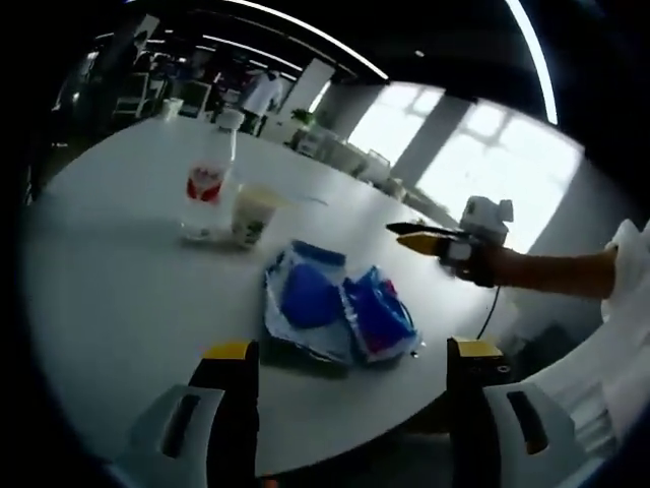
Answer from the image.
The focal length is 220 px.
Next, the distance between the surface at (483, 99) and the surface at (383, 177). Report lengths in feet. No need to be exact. 7
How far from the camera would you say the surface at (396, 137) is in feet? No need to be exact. 11
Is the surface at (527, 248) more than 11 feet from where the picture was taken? no
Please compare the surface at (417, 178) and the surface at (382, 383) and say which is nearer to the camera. surface at (382, 383)
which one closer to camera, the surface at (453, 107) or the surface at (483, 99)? surface at (483, 99)
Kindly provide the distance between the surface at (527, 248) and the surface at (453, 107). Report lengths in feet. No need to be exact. 8
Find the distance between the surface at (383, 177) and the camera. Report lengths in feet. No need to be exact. 8
